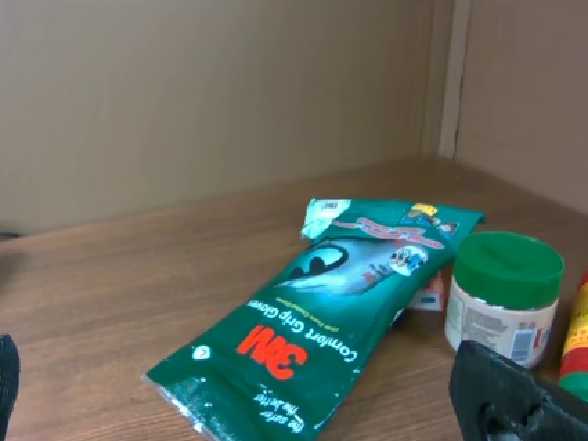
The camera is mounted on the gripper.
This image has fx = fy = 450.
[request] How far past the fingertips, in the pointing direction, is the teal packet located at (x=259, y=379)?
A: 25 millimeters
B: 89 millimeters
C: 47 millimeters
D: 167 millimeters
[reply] D: 167 millimeters
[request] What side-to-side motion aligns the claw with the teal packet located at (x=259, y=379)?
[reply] 16 millimeters to the right.
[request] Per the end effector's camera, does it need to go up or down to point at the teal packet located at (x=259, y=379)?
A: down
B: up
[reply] A: down
